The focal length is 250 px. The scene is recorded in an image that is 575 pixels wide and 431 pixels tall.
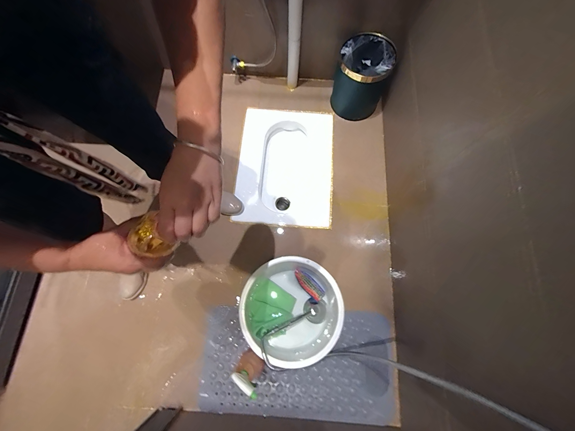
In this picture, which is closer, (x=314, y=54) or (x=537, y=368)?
(x=537, y=368)

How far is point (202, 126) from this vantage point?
0.971ft

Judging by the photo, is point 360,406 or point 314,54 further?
point 314,54

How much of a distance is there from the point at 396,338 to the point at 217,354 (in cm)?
66.9

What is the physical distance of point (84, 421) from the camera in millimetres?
848

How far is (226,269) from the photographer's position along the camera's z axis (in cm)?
101.7

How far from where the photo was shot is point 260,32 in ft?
3.305

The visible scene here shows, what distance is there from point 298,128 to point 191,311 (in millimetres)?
959

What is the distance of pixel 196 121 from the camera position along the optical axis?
11.61 inches

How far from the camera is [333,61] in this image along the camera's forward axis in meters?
1.166

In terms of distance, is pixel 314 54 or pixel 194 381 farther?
pixel 314 54

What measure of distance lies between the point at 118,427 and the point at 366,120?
1539mm

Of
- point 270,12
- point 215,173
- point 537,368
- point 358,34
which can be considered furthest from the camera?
point 358,34

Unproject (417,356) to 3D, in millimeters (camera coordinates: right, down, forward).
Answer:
(440, 480, 838)

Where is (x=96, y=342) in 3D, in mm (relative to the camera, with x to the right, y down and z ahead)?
(-729, 485, 942)

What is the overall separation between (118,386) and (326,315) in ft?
2.628

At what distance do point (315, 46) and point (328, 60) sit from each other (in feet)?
0.282

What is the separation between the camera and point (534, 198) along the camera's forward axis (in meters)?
0.545

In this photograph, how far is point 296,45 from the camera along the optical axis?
40.97 inches

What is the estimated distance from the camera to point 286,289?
958 mm

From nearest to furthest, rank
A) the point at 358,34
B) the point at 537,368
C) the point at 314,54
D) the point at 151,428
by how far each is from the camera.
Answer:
the point at 537,368 < the point at 151,428 < the point at 358,34 < the point at 314,54

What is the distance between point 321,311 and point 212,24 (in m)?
0.899

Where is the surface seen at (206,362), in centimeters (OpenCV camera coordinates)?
(-30.3, 54.8, 91.8)
